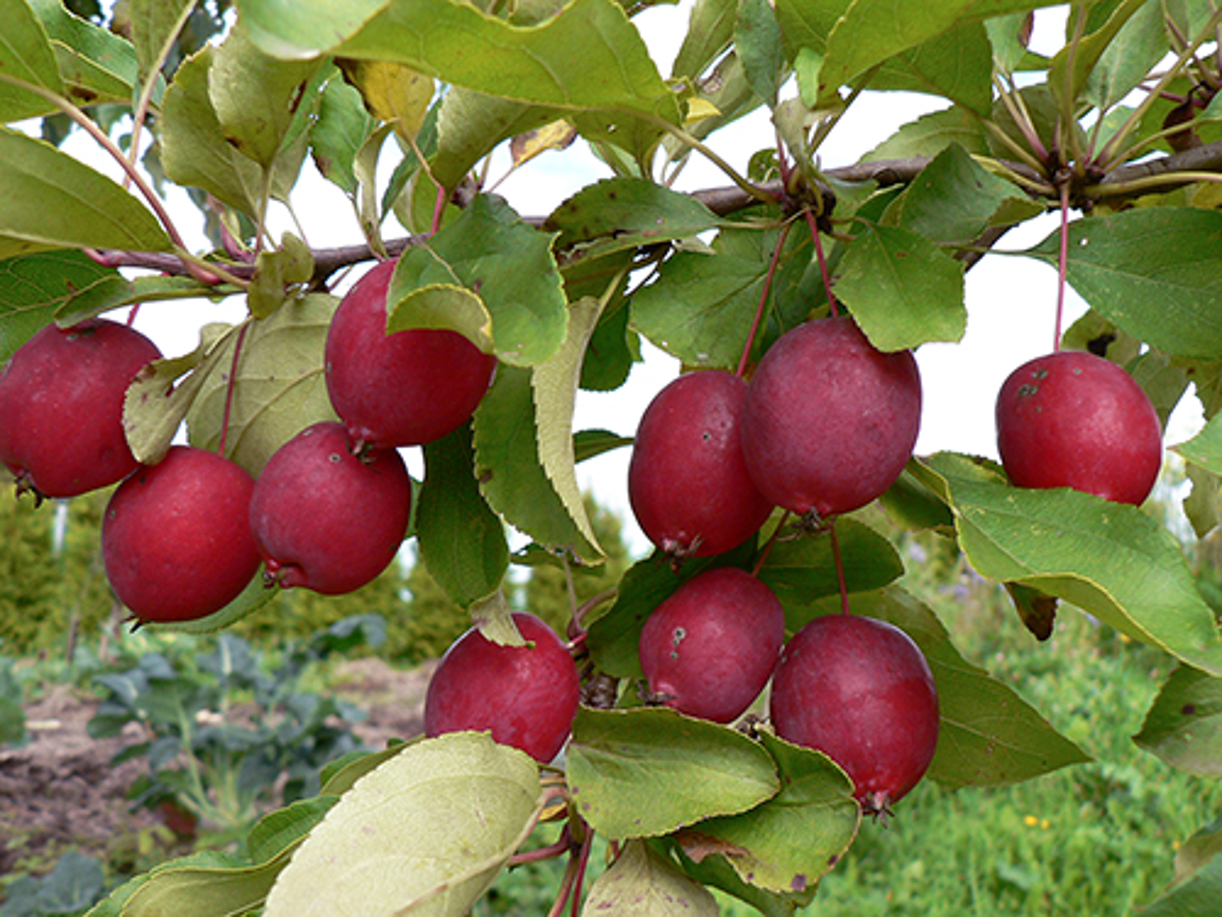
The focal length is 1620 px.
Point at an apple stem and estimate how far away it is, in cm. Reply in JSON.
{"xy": [1061, 267], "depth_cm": 33.8}
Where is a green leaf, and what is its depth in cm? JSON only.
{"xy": [560, 414], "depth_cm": 31.0}
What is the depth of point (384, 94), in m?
0.32
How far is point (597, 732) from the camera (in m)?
0.32
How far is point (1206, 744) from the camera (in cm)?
31.2
